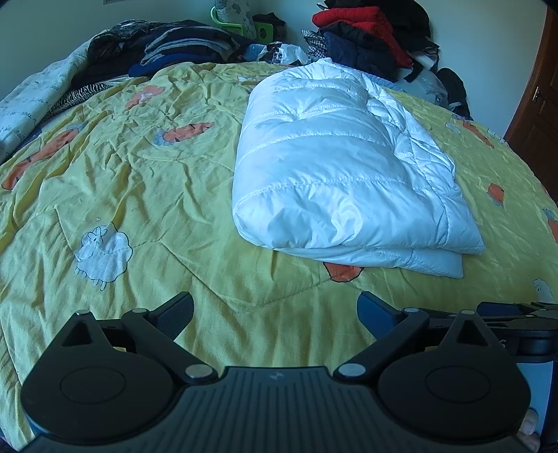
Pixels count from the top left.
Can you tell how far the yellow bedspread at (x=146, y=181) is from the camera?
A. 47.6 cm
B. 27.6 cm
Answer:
B. 27.6 cm
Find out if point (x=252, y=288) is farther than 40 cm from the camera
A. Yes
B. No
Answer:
B. No
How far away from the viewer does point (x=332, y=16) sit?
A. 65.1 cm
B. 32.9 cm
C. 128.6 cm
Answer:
C. 128.6 cm
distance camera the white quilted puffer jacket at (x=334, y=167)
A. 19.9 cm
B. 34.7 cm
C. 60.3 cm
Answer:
A. 19.9 cm
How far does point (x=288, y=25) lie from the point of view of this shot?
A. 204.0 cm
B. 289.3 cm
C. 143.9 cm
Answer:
A. 204.0 cm
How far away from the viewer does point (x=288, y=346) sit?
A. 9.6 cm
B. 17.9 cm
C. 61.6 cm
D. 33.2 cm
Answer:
B. 17.9 cm
